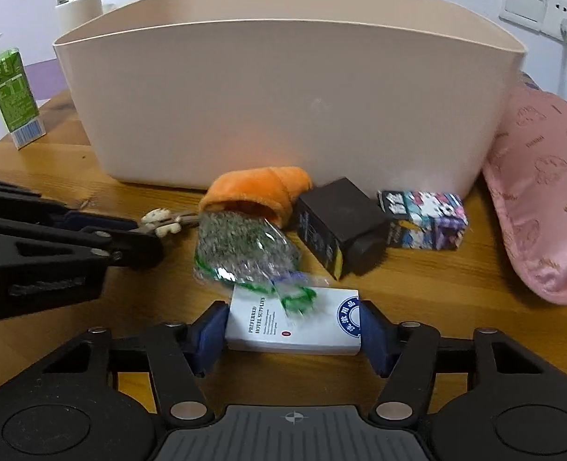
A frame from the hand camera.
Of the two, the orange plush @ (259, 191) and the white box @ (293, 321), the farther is the orange plush.
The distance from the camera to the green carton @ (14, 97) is 274 millimetres.
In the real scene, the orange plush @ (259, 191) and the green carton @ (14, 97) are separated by 324 millimetres, point to point.
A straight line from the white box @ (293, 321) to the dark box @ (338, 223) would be 57 millimetres long.
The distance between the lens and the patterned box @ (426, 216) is 185 millimetres.
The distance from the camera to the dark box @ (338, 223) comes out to 172 millimetres.
